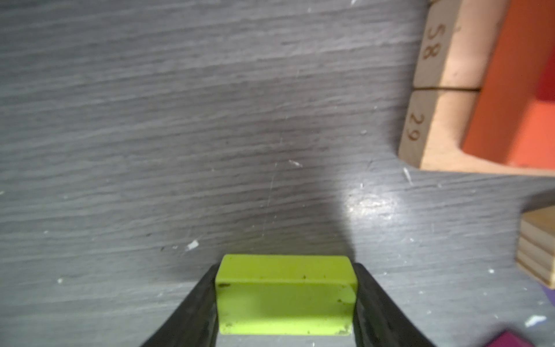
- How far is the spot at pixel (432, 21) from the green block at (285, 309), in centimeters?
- Roughly 11.6 cm in a straight line.
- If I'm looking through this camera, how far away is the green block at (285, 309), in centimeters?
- 8.4 cm or so.
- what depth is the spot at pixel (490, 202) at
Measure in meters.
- Approximately 0.088 m.
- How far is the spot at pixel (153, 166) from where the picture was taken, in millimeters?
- Roughly 80 mm from the viewpoint.
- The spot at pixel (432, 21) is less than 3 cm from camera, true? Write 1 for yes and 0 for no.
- 0
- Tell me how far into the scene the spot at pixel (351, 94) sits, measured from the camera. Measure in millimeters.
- 73 mm, roughly.
